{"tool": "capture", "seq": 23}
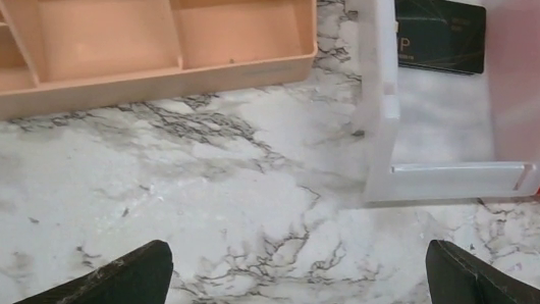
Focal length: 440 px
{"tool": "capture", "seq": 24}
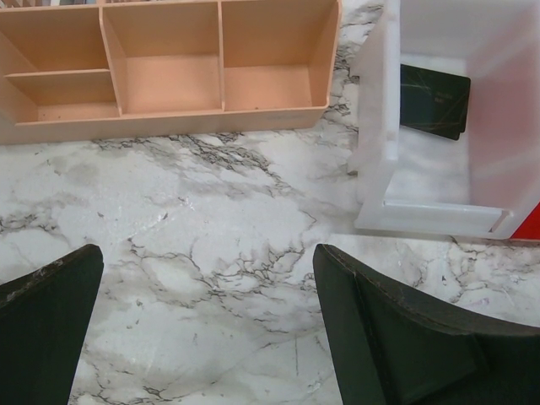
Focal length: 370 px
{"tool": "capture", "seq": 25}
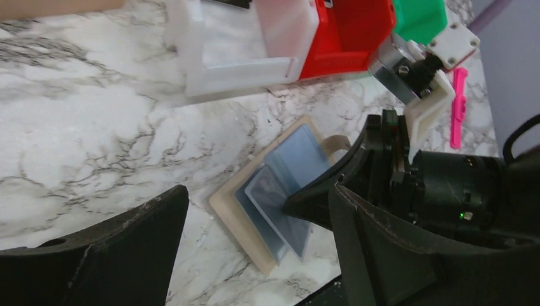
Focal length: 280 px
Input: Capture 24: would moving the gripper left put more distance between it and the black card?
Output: Yes.
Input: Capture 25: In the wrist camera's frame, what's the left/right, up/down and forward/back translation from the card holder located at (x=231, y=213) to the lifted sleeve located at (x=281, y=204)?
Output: 0.048 m right, 0.007 m up and 0.010 m forward.
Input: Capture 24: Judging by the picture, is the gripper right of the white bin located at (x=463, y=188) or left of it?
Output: Left.
